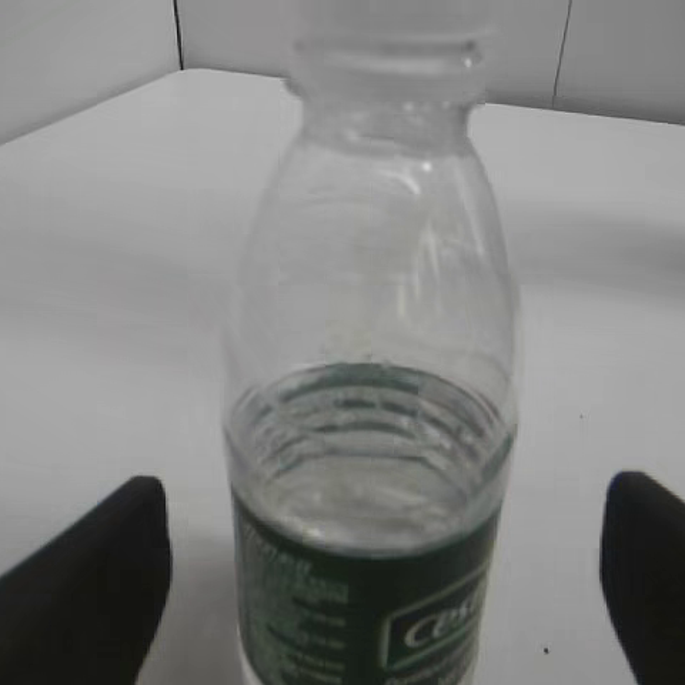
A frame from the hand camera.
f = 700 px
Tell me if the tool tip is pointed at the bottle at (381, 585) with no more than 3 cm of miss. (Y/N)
Y
